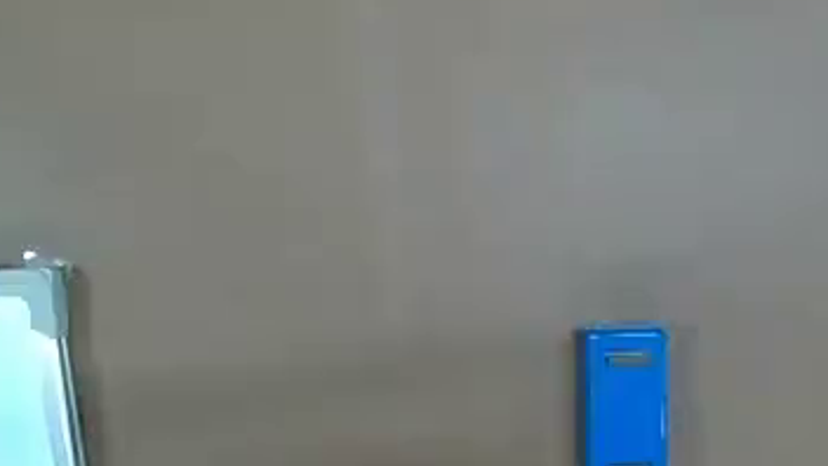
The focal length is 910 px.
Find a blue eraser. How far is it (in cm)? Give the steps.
Location: (624, 361)
Edges: (582, 411), (666, 411)
Apparent size = 666 - 582 = 84 px
Real size ≈ 5.5 cm
Depth = focal length × real size / apparent size = 910 × 5.5 / 84 = 59.6 cm
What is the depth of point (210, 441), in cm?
60.7
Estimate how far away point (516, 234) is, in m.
0.602
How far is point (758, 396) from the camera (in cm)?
62.0
